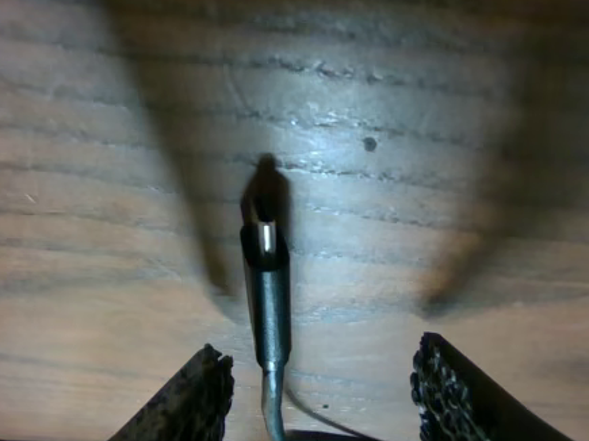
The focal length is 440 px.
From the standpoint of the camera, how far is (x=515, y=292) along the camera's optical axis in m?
0.086

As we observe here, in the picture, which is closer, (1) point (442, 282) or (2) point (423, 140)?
(2) point (423, 140)

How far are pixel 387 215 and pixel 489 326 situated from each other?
4.9 cm

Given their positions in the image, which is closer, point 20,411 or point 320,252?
point 320,252

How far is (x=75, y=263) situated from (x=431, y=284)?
0.069 metres

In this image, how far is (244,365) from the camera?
0.126m

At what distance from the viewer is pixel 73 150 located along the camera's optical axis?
6.2 centimetres

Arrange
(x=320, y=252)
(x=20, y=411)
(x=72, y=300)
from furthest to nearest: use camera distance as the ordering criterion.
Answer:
1. (x=20, y=411)
2. (x=72, y=300)
3. (x=320, y=252)

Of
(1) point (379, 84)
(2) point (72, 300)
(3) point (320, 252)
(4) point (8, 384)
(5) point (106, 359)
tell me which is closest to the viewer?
(1) point (379, 84)

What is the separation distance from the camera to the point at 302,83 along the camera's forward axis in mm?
51

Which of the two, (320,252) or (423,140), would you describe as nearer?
(423,140)

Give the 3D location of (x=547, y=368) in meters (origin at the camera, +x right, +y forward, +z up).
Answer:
(0.069, 0.117, -0.040)

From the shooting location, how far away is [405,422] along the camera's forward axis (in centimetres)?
16.7

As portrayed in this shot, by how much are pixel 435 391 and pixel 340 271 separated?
0.027 meters

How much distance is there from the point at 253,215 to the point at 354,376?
0.082 metres

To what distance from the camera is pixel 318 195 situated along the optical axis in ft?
0.218

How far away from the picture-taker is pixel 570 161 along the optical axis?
58mm

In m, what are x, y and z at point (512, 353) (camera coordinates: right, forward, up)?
(0.056, 0.110, -0.034)

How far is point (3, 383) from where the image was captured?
0.502ft

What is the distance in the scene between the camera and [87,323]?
0.109 metres

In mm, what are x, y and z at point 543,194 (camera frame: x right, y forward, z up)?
(37, 63, 4)

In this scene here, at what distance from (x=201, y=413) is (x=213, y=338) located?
38 millimetres
